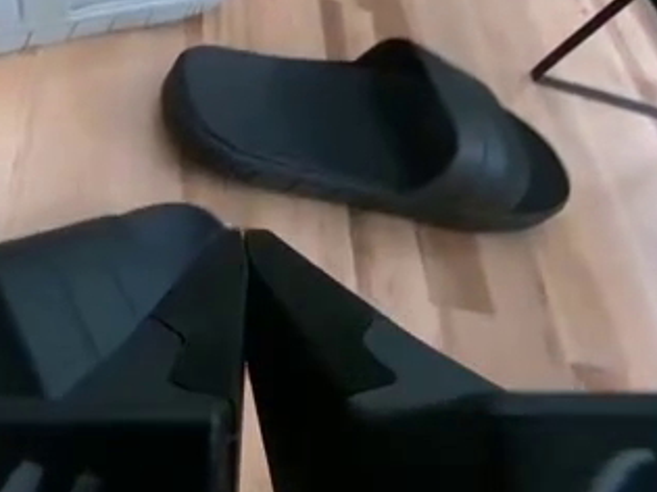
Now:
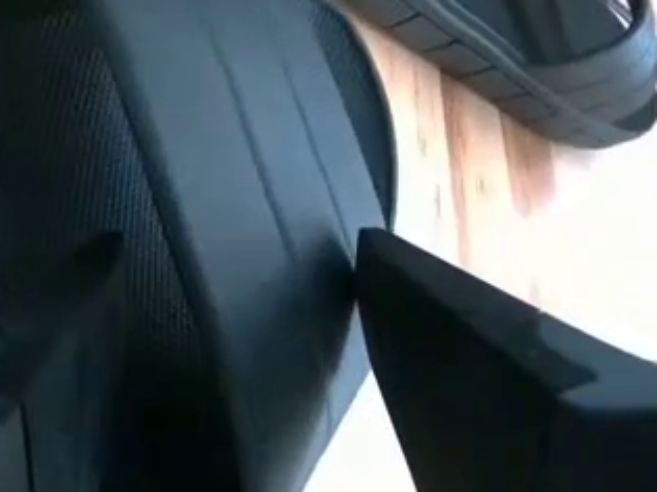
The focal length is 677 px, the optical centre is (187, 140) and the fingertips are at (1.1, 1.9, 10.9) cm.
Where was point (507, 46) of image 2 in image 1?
[379, 183]
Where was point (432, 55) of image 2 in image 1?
[334, 198]
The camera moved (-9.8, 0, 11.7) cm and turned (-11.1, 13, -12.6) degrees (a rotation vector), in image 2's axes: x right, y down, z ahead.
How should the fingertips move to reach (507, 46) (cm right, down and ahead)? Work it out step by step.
Match in image 1: (379, 183)
Lens distortion: small
Corrected for the turn = (379, 183) rotated by (11.1, -13, 12.6) degrees = (222, 76)
Parallax in x = 222 - 507 = -285 px
Pixels from centre = 222 - 187 = 35 px
Depth = (focal length * move right - pixels from centre * move ahead) / parallax = (677 * (-9.8) - 35 * 11.7) / (-285) = (-6634.6 - 409.5) / (-285) = -7044.1 / (-285) = 24.7 cm
Right of the camera = (x - centre x) * depth / focal length = (507 - 187) * 24.7 / 677 = 11.7 cm
Down from the camera = (y - centre y) * depth / focal length = (46 - 140) * 24.7 / 677 = -3.4 cm
From the fingertips = (right, down, depth) - fingertips = (11.7, -3.4, 24.7) - (1.1, 1.9, 10.9) = (10.6, -5.3, 13.8) cm
Would the fingertips close on that exact spot? no
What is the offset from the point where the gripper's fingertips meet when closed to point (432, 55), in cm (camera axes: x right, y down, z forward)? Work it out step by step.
Match in image 1: (334, 198)
Lens distortion: small
Corrected for the turn = (334, 198) rotated by (11.1, -13, 12.6) degrees = (177, 80)
Parallax in x = 177 - 432 = -255 px
Pixels from centre = 177 - 187 = -10 px
Depth = (focal length * move right - pixels from centre * move ahead) / parallax = (677 * (-9.8) - (-10) * 11.7) / (-255) = (-6634.6 - (-117)) / (-255) = -6517.6 / (-255) = 25.6 cm
Right of the camera = (x - centre x) * depth / focal length = (432 - 187) * 25.6 / 677 = 9.3 cm
Down from the camera = (y - centre y) * depth / focal length = (55 - 140) * 25.6 / 677 = -3.2 cm
From the fingertips = (right, down, depth) - fingertips = (9.3, -3.2, 25.6) - (1.1, 1.9, 10.9) = (8.2, -5.1, 14.7) cm
Would the fingertips close on that exact spot? no
